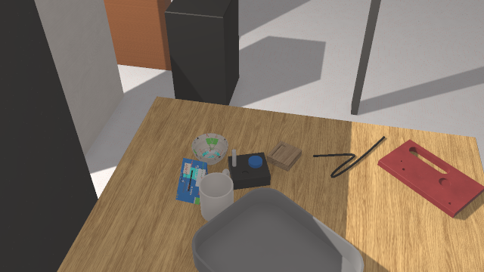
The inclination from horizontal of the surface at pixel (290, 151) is 0 degrees.
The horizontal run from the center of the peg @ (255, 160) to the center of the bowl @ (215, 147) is 11.4 cm.
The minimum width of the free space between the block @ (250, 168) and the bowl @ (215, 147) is 0.7 cm.
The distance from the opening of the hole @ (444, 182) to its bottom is 0.4 cm.
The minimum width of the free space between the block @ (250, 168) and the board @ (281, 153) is 0.7 cm.
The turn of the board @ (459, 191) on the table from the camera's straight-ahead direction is 38 degrees.
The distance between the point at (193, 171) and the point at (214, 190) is 6.1 cm.
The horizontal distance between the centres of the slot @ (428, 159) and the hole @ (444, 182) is 7.2 cm.
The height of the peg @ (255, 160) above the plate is 0.9 cm.
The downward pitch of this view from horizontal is 42 degrees.
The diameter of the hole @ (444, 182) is 2.6 cm.
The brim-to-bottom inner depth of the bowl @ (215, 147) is 4.4 cm.
